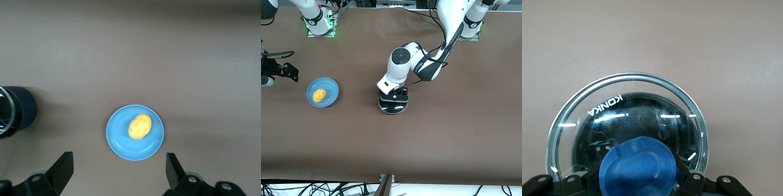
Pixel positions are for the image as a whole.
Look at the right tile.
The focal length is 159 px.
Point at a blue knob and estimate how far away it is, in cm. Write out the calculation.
Position in the image: (639, 167)
Opposite edges: (600, 166), (676, 166)
Size in pixels = 676 - 600 = 76 px
Physical size ≈ 5.8 cm
Distance = focal length · physical size / size in pixels = 159 · 5.8 / 76 = 12.1 cm
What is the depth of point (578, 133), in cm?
17.8
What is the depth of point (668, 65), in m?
0.299
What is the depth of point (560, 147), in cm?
20.1
